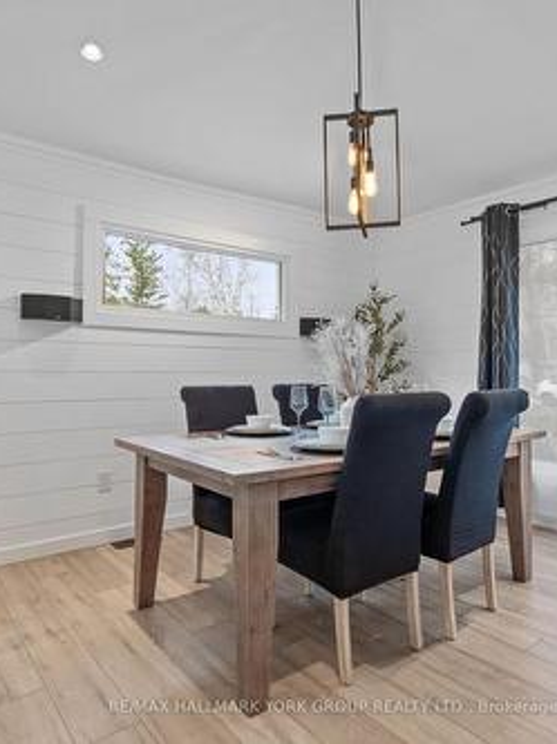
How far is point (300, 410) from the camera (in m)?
2.51
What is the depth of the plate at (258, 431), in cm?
256.9
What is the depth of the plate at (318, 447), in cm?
204.7
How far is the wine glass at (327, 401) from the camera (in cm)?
241.4
